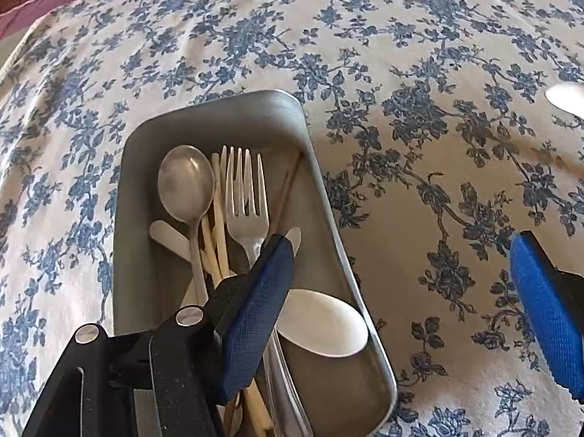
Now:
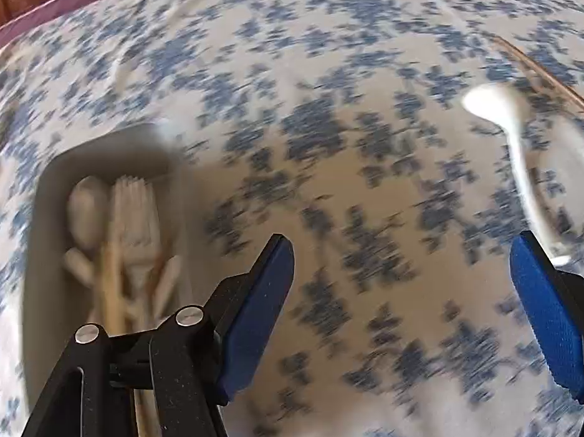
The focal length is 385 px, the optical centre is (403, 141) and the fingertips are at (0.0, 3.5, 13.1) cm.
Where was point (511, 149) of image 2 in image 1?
out of view
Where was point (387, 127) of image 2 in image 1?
[483, 115]
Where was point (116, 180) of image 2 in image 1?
[216, 149]
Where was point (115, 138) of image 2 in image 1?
[219, 106]
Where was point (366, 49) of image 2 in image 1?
[450, 44]
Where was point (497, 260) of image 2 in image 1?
out of view
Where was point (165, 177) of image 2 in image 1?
[270, 149]
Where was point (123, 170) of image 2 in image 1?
[225, 140]
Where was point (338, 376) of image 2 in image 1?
[467, 337]
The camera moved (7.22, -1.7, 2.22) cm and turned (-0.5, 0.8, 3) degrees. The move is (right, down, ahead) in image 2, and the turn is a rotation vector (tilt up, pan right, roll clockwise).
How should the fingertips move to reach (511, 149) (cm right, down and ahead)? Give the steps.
In image 1: out of view, so can't triangulate
Depth by eye: about 27.0 cm
Right of the camera: about 7.8 cm
Down from the camera: about 0.6 cm
Offset = (right, down, depth) - fingertips = (7.8, 0.6, 27.0) - (0.0, 3.5, 13.1) = (7.8, -2.9, 13.9) cm
Would the fingertips close on that exact spot? no
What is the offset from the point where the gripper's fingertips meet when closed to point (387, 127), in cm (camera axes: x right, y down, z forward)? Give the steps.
In image 1: (483, 115)
Lens distortion: small
Corrected for the turn = (483, 115) rotated by (0.5, -0.8, -3) degrees = (476, 108)
Disparity in x = 476 - 387 = 89 px
Pixels from centre = 476 - 403 = 73 px
Depth = (focal length * move right - pixels from centre * move ahead) / disparity = (385 * 7.22 - 73 * 2.22) / 89 = (2779.7 - 162.06) / 89 = 2617.64 / 89 = 29.4 cm
Right of the camera = (x - centre x) * depth / focal length = (387 - 403) * 29.4 / 385 = -1.2 cm
Down from the camera = (y - centre y) * depth / focal length = (127 - 141) * 29.4 / 385 = -1.1 cm
Offset = (right, down, depth) - fingertips = (-1.2, -1.1, 29.4) - (0.0, 3.5, 13.1) = (-1.2, -4.6, 16.3) cm
Would the fingertips close on that exact spot? no
